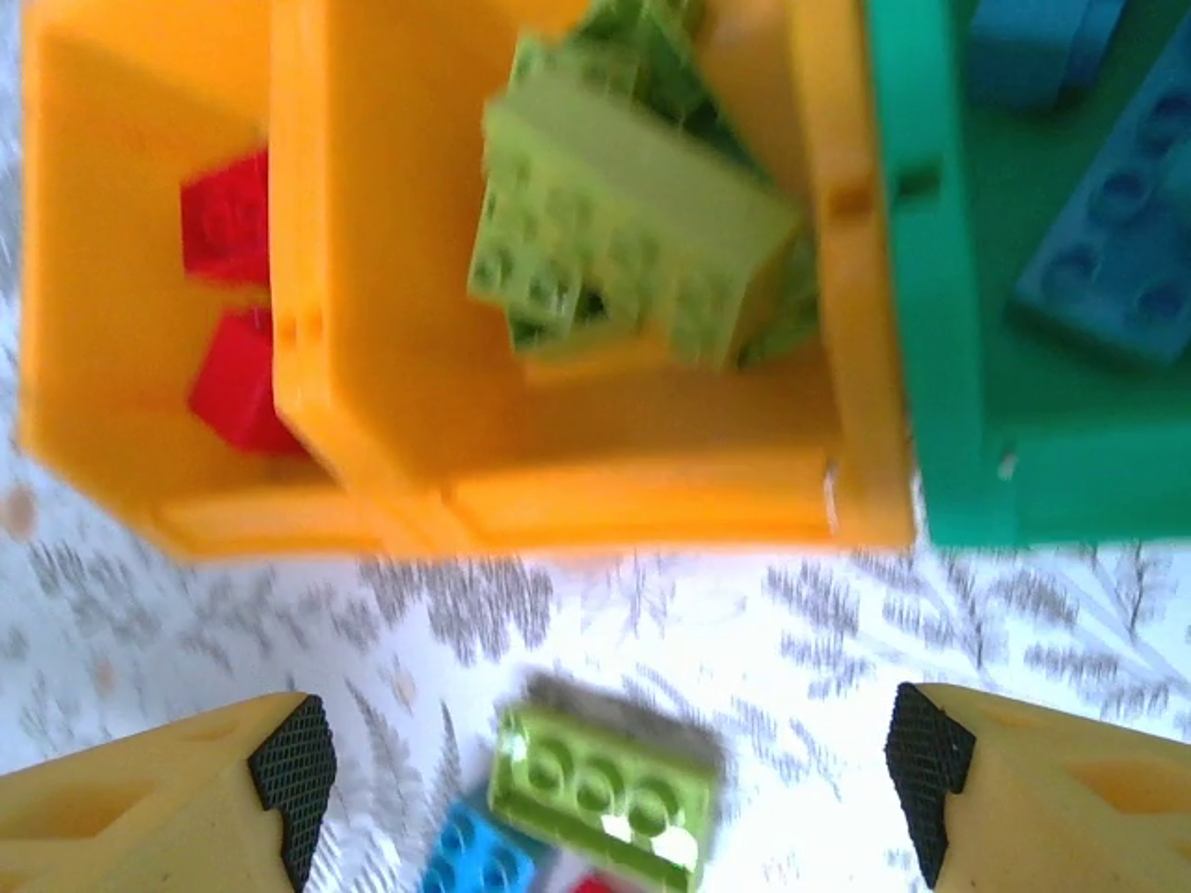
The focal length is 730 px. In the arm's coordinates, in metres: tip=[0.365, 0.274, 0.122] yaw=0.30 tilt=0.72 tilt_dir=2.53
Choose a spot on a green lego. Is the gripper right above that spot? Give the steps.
Green lego: pixel (588, 789)
Going straight down, the gripper lands at: (802, 620)
Offset right in the picture ≈ -0.060 m
Offset up in the picture ≈ -0.047 m
Picture right, in the arm's axes = (cos(yaw), sin(yaw)) = (cos(0.30), sin(0.30)) = (0.955, 0.296)
Picture up, in the arm's axes = (-sin(yaw), cos(yaw)) = (-0.296, 0.955)
Move = offset right × picture right + offset up × picture up = -0.060 × (0.955, 0.296) + (-0.047) × (-0.296, 0.955) = (-0.043, -0.063) m
Goal = tip + move = (0.365, 0.274) + (-0.043, -0.063) = (0.322, 0.211) m
Length of the move = √((-0.043)² + (-0.063)²) = 0.076 m
Lined up (within 0.02 m)? 0.076 ≥ 0.02, so no
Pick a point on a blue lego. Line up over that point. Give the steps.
Blue lego: pixel (1106, 278)
Going straight down, the gripper lands at: (802, 620)
Offset right in the picture ≈ 0.068 m
Offset up in the picture ≈ 0.071 m
Picture right, in the arm's axes = (cos(yaw), sin(yaw)) = (cos(0.30), sin(0.30)) = (0.955, 0.296)
Picture up, in the arm's axes = (-sin(yaw), cos(yaw)) = (-0.296, 0.955)
Move = offset right × picture right + offset up × picture up = 0.068 × (0.955, 0.296) + 0.071 × (-0.296, 0.955) = (0.044, 0.088) m
Goal = tip + move = (0.365, 0.274) + (0.044, 0.088) = (0.409, 0.362) m
Length of the move = √(0.044² + 0.088²) = 0.098 m
Lined up before the move (within 0.02 m)? 0.098 ≥ 0.02, so no
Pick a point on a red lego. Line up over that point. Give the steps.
Red lego: pixel (226, 203)
Going straight down, the gripper lands at: (802, 620)
Offset right in the picture ≈ -0.164 m
Offset up in the picture ≈ 0.130 m
Picture right, in the arm's axes = (cos(yaw), sin(yaw)) = (cos(0.30), sin(0.30)) = (0.955, 0.296)
Picture up, in the arm's axes = (-sin(yaw), cos(yaw)) = (-0.296, 0.955)
Move = offset right × picture right + offset up × picture up = -0.164 × (0.955, 0.296) + 0.130 × (-0.296, 0.955) = (-0.195, 0.076) m
Goal = tip + move = (0.365, 0.274) + (-0.195, 0.076) = (0.170, 0.350) m
Length of the move = √((-0.195)² + 0.076²) = 0.209 m
Lined up before the move (within 0.02 m)? 0.209 ≥ 0.02, so no
